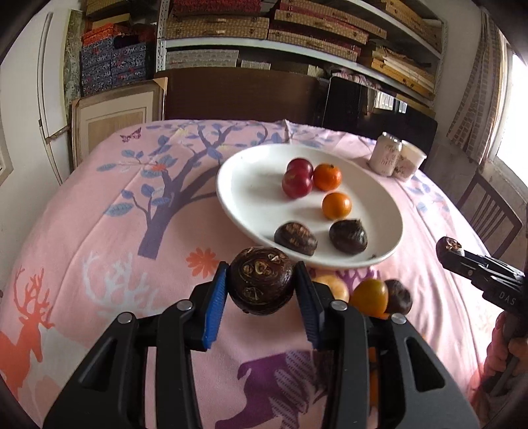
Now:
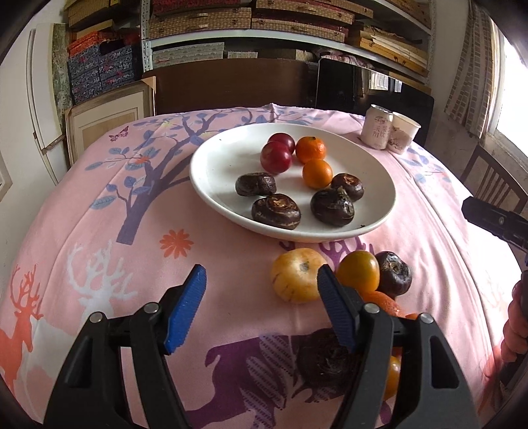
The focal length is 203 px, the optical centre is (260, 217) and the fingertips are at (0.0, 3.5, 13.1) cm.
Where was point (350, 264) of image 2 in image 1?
[365, 291]
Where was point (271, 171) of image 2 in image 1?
[291, 195]
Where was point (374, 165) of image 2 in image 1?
[383, 195]
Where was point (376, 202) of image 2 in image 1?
[385, 233]
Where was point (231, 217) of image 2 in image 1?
[257, 240]
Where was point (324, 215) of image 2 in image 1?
[342, 244]
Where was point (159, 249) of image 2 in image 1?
[186, 267]
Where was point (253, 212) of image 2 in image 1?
[276, 237]
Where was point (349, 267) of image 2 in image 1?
[364, 293]
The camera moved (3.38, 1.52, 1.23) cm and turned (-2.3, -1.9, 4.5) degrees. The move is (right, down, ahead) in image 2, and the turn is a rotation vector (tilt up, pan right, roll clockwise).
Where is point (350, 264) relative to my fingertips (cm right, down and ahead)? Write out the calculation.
In image 1: (365, 291)
Lens distortion: too large to triangulate
Depth by eye ~ 14.2 cm
Right of the camera ~ 6.9 cm
Down from the camera ~ 3.6 cm
From the fingertips = (right, down, depth) - fingertips = (6.9, 3.6, 14.2) - (0.0, 3.5, 13.1) = (6.9, 0.1, 1.1) cm
Between the fingers? no
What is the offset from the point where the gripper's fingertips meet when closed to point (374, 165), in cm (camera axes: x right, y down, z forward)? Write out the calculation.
In image 1: (383, 195)
Lens distortion: too large to triangulate
Depth by eye ~ 25.7 cm
Right of the camera ~ 16.7 cm
Down from the camera ~ -7.7 cm
From the fingertips = (right, down, depth) - fingertips = (16.7, -7.7, 25.7) - (0.0, 3.5, 13.1) = (16.7, -11.2, 12.6) cm
Between the fingers? no
